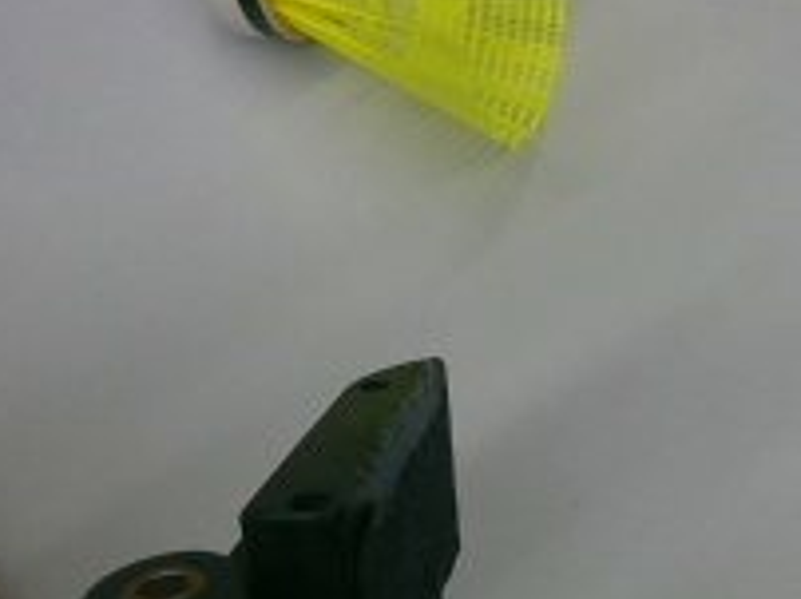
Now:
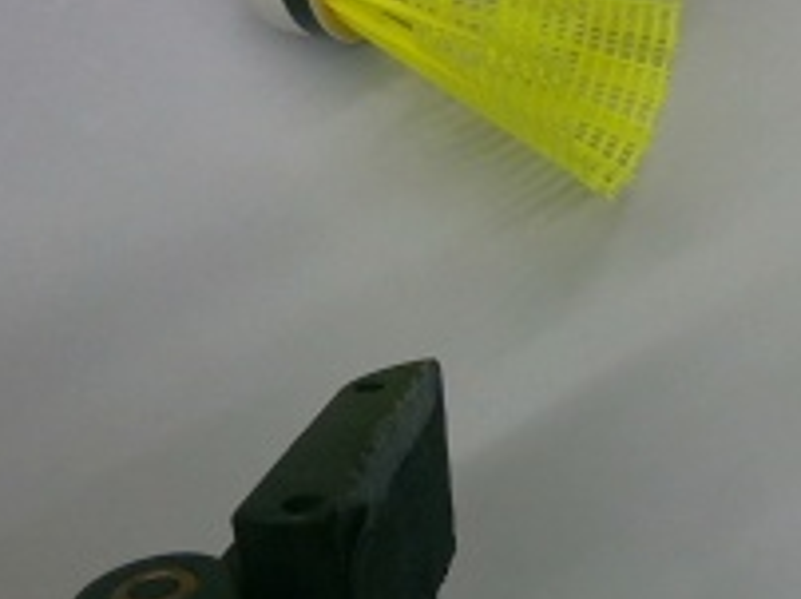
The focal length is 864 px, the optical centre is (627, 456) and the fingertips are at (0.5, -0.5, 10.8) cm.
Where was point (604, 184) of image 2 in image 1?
[512, 140]
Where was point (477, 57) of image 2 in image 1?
[404, 46]
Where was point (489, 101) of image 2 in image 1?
[417, 80]
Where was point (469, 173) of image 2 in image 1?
[400, 145]
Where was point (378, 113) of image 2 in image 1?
[323, 102]
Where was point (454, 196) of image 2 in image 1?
[390, 163]
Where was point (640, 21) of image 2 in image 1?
[534, 10]
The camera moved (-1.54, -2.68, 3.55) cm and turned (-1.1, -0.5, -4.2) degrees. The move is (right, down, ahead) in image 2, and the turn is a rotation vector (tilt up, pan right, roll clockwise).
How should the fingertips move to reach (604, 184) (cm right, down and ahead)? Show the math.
Match in image 1: (512, 140)
Lens distortion: small
Corrected for the turn = (512, 140) rotated by (1.1, 0.5, 4.2) degrees = (543, 114)
Disparity in y = 114 − 184 = -70 px
Pixels from centre = 114 − 456 = -342 px
Depth = (focal length × move down − pixels from centre × move ahead) ÷ disparity = (864 × (-2.68) − (-342) × 3.55) ÷ (-70) = (-2315.52 − (-1214.1)) ÷ (-70) = -1101.42 ÷ (-70) = 15.7 cm
Right of the camera = (x − centre x) × depth ÷ focal length = (604 − 627) × 15.7 ÷ 864 = -0.4 cm
Down from the camera = (y − centre y) × depth ÷ focal length = (184 − 456) × 15.7 ÷ 864 = -4.9 cm
Offset = (right, down, depth) − fingertips = (-0.4, -4.9, 15.7) − (0.5, -0.5, 10.8) = (-0.9, -4.4, 4.9) cm
Would closing now pinch that exact spot? no
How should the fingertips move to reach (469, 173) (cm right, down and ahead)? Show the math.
Match in image 1: (400, 145)
Lens distortion: small
Corrected for the turn = (400, 145) rotated by (1.1, 0.5, 4.2) degrees = (430, 111)
Disparity in y = 111 − 173 = -62 px
Pixels from centre = 111 − 456 = -345 px
Depth = (focal length × move down − pixels from centre × move ahead) ÷ disparity = (864 × (-2.68) − (-345) × 3.55) ÷ (-62) = (-2315.52 − (-1224.75)) ÷ (-62) = -1090.77 ÷ (-62) = 17.6 cm
Right of the camera = (x − centre x) × depth ÷ focal length = (469 − 627) × 17.6 ÷ 864 = -3.2 cm
Down from the camera = (y − centre y) × depth ÷ focal length = (173 − 456) × 17.6 ÷ 864 = -5.8 cm
Offset = (right, down, depth) − fingertips = (-3.2, -5.8, 17.6) − (0.5, -0.5, 10.8) = (-3.7, -5.3, 6.8) cm
Would closing now pinch that exact spot? no
